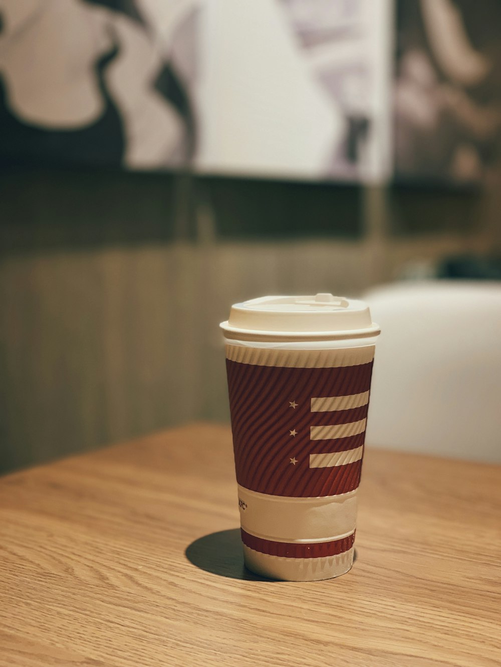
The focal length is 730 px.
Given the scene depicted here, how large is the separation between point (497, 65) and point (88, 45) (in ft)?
8.71

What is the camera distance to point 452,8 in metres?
3.19

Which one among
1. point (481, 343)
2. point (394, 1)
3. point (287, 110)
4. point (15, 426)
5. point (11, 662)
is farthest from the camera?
point (394, 1)

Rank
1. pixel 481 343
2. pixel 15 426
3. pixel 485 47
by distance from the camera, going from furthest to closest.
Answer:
pixel 485 47
pixel 15 426
pixel 481 343

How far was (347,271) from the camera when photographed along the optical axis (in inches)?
107

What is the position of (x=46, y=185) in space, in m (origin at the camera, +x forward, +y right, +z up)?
(1.69, -0.47, 0.34)

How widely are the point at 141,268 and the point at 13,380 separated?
481 millimetres

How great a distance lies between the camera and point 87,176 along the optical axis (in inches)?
70.4

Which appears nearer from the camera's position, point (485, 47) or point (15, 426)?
point (15, 426)

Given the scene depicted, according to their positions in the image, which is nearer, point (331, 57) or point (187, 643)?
point (187, 643)

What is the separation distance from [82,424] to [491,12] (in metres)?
2.98

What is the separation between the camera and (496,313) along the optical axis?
1004 millimetres

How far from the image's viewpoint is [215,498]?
2.20 ft

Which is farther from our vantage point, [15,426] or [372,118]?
[372,118]

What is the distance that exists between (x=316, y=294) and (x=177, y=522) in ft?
0.75

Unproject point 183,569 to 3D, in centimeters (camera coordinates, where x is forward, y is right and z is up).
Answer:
(50, -5, -16)

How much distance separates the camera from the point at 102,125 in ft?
5.59

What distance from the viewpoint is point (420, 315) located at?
1.06 metres

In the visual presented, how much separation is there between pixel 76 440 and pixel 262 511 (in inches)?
55.9

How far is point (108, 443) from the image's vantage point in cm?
192

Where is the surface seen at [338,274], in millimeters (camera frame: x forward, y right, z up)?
(2668, 321, 215)

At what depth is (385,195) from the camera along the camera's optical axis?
292cm

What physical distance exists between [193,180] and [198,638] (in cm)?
179
